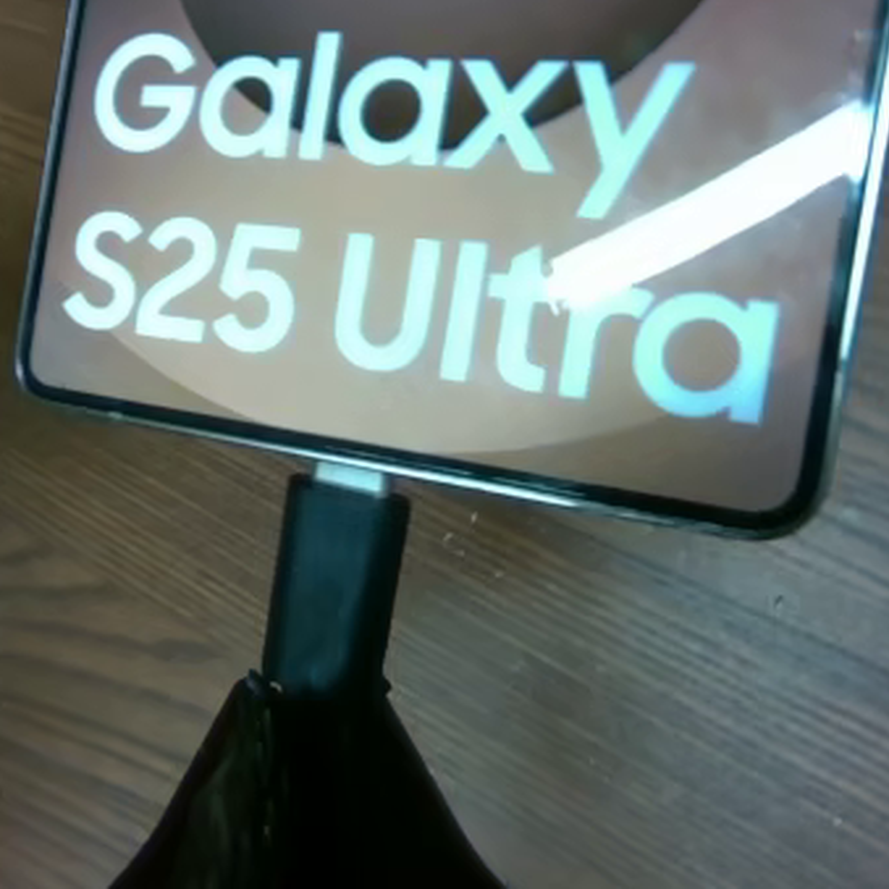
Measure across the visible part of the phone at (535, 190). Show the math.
Actual size ≈ 7.8 cm
Edge pixels: (55, 109), (870, 247)
Size in the image = √((870 - 55)² + (247 - 109)²) = 827 px
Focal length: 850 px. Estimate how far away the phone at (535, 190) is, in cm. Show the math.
Distance from the camera = focal length · actual size / size in the image = 850 · 7.8 / 827 = 8.0 cm
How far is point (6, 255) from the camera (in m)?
0.37
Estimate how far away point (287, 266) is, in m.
0.08
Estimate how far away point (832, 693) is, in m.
0.24
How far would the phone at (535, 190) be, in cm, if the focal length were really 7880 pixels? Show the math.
Distance from the camera = focal length · actual size / size in the image = 7880 · 7.8 / 827 = 74.3 cm
